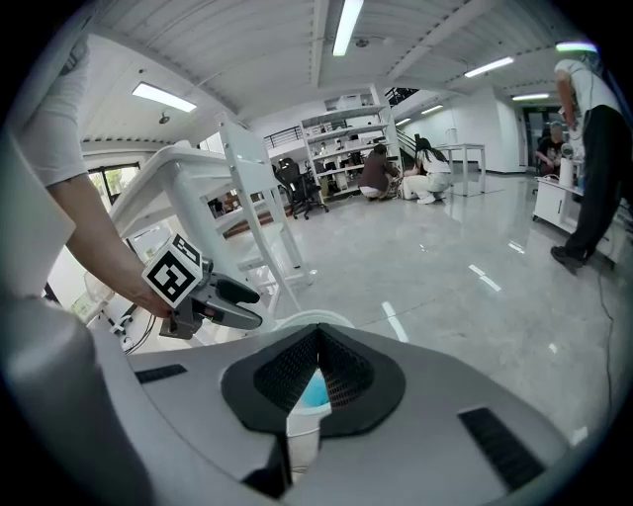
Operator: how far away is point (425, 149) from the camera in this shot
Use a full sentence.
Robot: The estimated depth of point (425, 149) from the camera is 1434 mm.
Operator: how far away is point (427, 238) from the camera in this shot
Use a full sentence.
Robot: The estimated depth of point (427, 238) from the camera is 1022 mm.
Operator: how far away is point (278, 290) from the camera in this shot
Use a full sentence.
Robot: The estimated depth of point (278, 290) from the camera is 882 mm.
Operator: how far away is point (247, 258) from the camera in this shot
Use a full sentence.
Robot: The estimated depth of point (247, 258) from the camera is 476 mm.
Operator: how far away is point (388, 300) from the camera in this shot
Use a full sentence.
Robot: The estimated depth of point (388, 300) from the camera is 678 mm.
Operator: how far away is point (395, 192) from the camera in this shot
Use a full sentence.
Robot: The estimated depth of point (395, 192) from the camera is 2208 mm.
